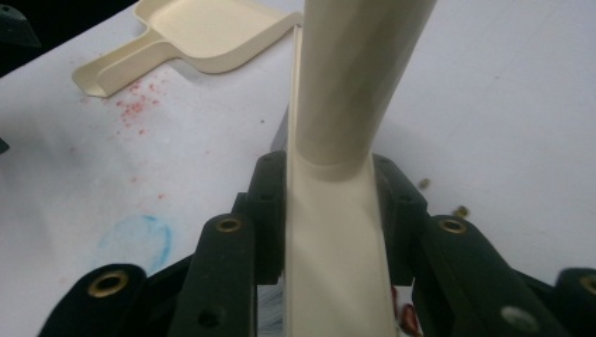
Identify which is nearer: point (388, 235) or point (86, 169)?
point (388, 235)

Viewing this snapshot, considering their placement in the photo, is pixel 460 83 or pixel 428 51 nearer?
pixel 460 83

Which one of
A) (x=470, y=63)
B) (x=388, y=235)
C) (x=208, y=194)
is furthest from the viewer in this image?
(x=470, y=63)

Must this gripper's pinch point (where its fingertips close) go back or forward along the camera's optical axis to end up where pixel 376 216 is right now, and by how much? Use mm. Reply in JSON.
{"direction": "back", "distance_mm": 25}

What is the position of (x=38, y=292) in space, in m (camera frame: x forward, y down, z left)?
(0.172, 0.070, 0.147)

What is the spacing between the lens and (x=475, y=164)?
16.8 cm

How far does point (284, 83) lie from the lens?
0.235m

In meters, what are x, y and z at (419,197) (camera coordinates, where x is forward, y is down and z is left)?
(0.081, 0.007, -0.032)

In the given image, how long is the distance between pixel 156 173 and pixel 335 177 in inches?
6.06

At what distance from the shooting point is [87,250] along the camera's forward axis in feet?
0.597

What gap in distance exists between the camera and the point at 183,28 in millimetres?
310

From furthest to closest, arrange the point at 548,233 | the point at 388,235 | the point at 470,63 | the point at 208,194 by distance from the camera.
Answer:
the point at 470,63, the point at 208,194, the point at 548,233, the point at 388,235

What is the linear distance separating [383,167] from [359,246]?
0.093ft

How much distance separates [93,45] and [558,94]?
0.414 metres

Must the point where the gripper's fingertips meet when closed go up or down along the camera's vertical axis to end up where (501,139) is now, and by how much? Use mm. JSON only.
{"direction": "up", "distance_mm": 25}

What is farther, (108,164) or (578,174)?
(108,164)

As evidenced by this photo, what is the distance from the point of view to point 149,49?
0.876 feet

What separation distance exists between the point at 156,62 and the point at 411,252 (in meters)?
0.279

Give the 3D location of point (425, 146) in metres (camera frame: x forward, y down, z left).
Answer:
(0.180, -0.013, -0.076)

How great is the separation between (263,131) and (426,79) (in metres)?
0.119

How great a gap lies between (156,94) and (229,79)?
6.4 cm

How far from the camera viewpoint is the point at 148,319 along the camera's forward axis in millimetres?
61

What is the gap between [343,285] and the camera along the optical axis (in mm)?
75

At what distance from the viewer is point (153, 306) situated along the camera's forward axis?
6.4 centimetres

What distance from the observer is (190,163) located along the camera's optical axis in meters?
0.206

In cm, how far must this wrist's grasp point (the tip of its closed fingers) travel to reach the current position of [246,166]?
9.4

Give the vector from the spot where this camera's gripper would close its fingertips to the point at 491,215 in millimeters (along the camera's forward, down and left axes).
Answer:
(38, 15, -88)
